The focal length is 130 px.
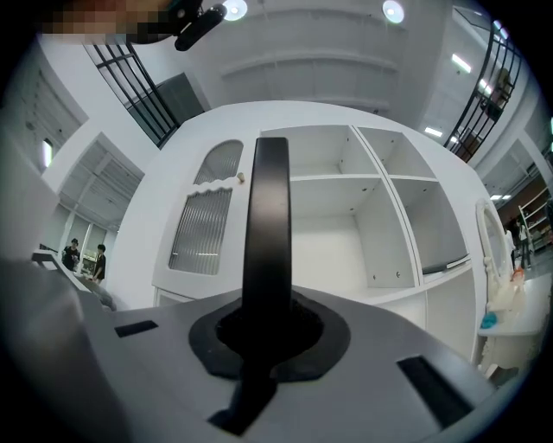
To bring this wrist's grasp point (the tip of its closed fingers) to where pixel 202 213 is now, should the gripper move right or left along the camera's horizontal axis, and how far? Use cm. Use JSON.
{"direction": "left", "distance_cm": 21.2}

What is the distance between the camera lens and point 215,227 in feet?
1.069

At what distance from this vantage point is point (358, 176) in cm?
33.1

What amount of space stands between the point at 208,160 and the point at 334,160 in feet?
1.995

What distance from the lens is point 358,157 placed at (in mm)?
439

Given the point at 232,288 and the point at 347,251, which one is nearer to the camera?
the point at 232,288

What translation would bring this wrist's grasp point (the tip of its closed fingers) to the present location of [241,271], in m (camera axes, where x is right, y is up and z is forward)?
(-0.066, -0.055, 0.152)

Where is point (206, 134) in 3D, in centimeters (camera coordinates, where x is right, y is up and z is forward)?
(-77.7, 94.5, 119.2)

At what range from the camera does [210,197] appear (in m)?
0.378

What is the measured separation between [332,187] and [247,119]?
51.25 inches

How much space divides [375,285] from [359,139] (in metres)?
0.528

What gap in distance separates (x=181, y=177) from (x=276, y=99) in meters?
1.497

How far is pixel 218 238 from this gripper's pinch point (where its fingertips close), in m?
0.247

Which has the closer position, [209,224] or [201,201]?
[209,224]

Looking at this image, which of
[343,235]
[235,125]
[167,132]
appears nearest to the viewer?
[343,235]

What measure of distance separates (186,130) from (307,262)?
7.637 ft

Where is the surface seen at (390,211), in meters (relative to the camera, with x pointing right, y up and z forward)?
(0.313, 0.023, 0.289)

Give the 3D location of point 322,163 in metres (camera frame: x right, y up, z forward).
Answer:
(0.249, 0.301, 0.648)

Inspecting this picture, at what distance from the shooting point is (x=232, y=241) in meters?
0.291

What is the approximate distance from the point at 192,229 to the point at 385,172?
607mm

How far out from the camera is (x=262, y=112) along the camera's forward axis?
118.2 cm

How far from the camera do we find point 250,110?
1.282 meters

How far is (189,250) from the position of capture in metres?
0.309

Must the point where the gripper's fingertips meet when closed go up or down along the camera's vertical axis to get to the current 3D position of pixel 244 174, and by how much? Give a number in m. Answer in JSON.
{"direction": "up", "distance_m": 0.193}

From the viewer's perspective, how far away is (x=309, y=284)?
449 millimetres

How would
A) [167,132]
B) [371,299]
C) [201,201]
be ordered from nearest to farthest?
[371,299] < [201,201] < [167,132]

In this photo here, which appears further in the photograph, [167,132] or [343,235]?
[167,132]
